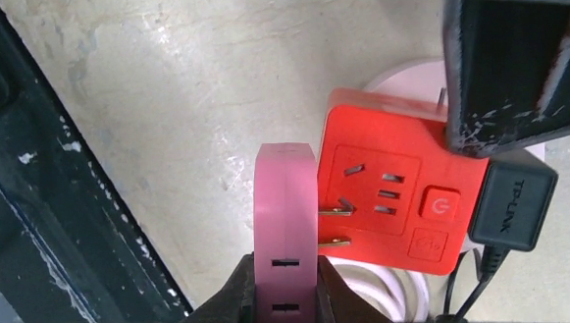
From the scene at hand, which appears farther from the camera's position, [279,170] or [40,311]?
[40,311]

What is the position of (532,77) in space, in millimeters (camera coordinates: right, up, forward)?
(59, 20, 101)

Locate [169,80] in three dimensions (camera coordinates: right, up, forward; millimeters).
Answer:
(-65, 45, 244)

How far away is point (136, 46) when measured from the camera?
0.241 metres

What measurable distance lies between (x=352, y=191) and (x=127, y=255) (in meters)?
0.180

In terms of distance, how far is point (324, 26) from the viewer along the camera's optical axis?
0.227m

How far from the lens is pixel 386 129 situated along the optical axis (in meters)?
0.149

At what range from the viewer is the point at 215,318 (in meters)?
0.085

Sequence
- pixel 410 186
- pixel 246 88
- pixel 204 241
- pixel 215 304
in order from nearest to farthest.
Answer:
pixel 215 304 → pixel 410 186 → pixel 246 88 → pixel 204 241

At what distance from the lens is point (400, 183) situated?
15.3cm

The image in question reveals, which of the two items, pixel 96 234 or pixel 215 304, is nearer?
pixel 215 304

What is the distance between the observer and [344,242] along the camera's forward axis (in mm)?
160

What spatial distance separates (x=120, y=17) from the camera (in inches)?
9.39

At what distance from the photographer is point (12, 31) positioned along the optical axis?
24.7 centimetres

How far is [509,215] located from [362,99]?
73mm

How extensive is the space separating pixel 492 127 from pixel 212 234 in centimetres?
18.7

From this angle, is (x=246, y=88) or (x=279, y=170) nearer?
(x=279, y=170)

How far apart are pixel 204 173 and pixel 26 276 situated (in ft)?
0.472

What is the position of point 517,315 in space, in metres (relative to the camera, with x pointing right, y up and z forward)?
(0.146, -0.097, 0.257)

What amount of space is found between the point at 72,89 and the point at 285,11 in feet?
0.431

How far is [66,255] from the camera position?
0.276m

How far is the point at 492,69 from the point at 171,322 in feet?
0.841

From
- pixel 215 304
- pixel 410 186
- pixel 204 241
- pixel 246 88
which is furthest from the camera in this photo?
pixel 204 241
